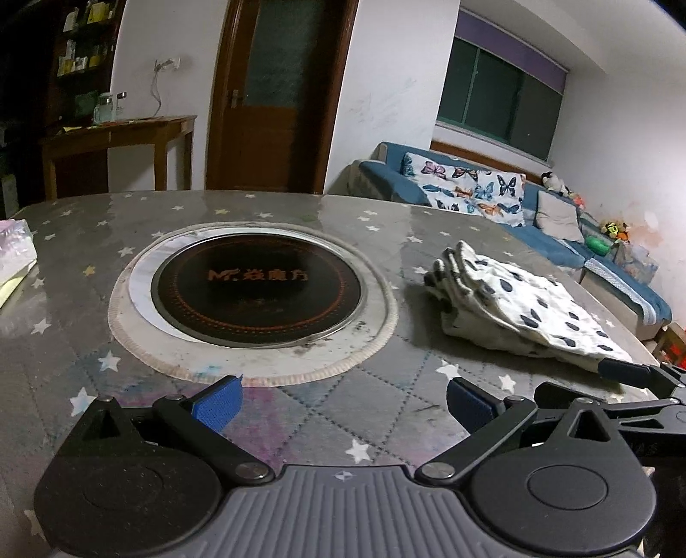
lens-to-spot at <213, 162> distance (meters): 1.97
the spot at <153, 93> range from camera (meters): 1.54
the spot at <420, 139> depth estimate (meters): 2.18
